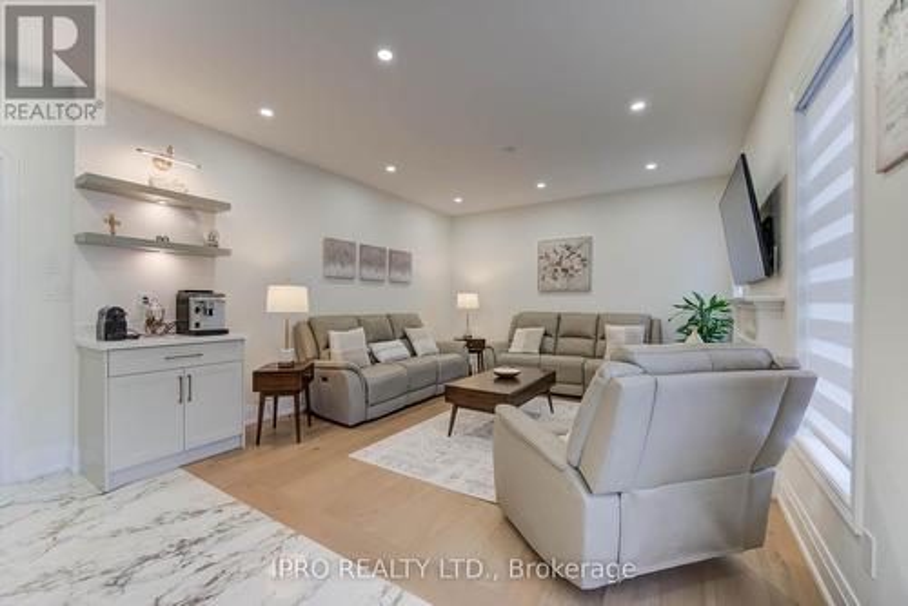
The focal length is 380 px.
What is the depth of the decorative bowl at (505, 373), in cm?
352.3
